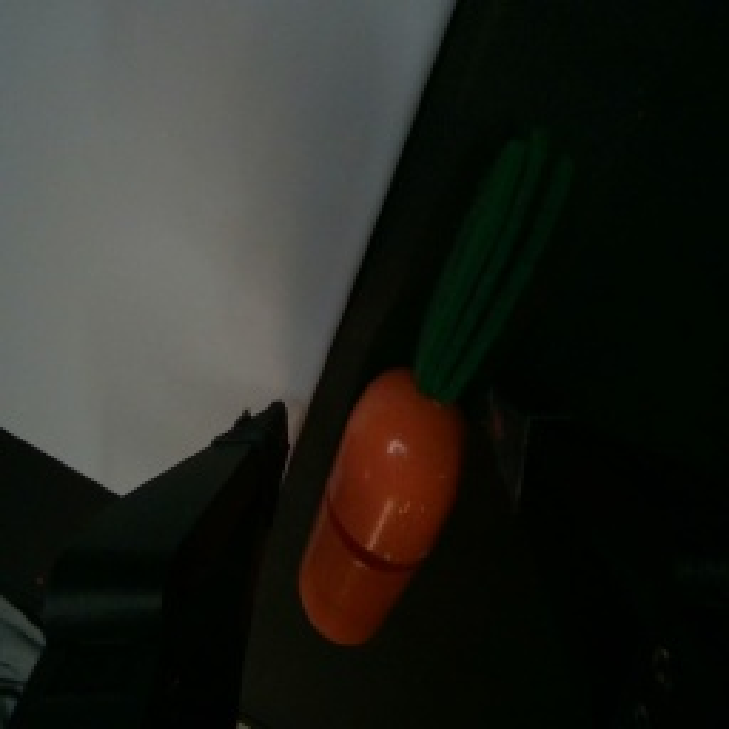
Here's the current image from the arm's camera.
(1) Say the depth of the point at [89, 704]. Reply in plain English.
Solution: The depth is 64 millimetres.
(2) Give me the range from the camera to the point at [55, 647]. Reply in plain English.
Solution: Approximately 70 millimetres.
(3) Taking 86 millimetres as the threshold, is the point at [89, 701] beyond it from the camera? Return a boolean.
Solution: false
(4) How far apart are the point at [92, 570] and the point at [55, 647] in real space, point to point? Reply in plain English.
Solution: About 10 millimetres.
(5) What's the distance to the point at [140, 590] from the camera position? Reply in plain English.
Solution: About 70 millimetres.
(6) Quick one: depth of the point at [92, 570]? Reply in plain English.
Solution: It's 71 millimetres away.
(7) What's the z-distance of the point at [81, 696] from the camera? Reply in plain English.
Solution: Looks like 65 millimetres.
(8) At what distance from the camera does the point at [101, 556] appear? Reply in plain English.
Solution: Looks like 72 millimetres.
